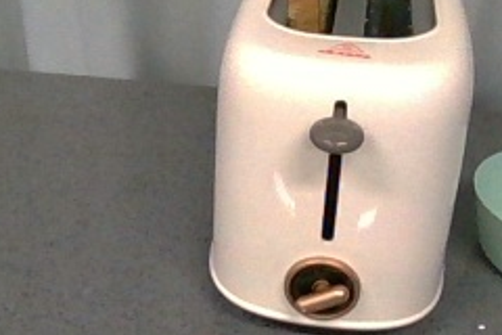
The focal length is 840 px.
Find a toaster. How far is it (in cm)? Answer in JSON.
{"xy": [341, 120], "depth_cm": 37.2}
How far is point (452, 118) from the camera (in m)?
0.392
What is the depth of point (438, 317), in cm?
48.2
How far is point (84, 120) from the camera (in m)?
0.695
